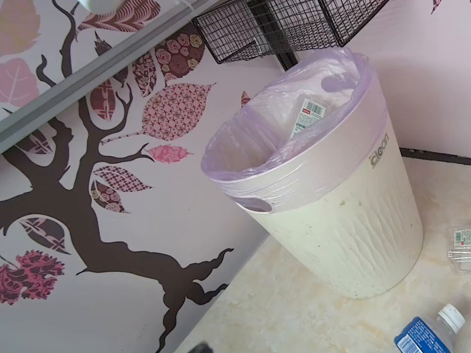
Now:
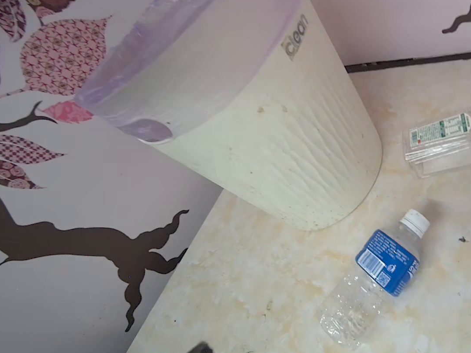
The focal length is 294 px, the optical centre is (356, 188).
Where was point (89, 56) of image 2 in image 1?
[191, 112]
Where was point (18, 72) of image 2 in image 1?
[139, 119]
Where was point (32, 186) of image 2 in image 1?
[122, 210]
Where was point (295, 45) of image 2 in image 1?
[377, 157]
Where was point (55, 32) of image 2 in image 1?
[172, 92]
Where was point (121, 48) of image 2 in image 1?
[232, 123]
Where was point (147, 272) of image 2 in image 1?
[187, 301]
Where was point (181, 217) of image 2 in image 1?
[226, 255]
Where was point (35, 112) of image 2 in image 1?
[141, 151]
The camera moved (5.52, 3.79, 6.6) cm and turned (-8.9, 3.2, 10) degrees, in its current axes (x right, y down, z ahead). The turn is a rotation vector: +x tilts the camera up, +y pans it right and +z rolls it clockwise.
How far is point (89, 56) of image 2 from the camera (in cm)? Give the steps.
Same point in image 1: (191, 112)
Lens distortion: small, but non-square pixels can throw off triangulation
Estimated depth ≈ 51.5 cm
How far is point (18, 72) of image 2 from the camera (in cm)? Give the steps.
Same point in image 1: (139, 119)
Lens distortion: small, but non-square pixels can throw off triangulation
Estimated depth ≈ 45.2 cm
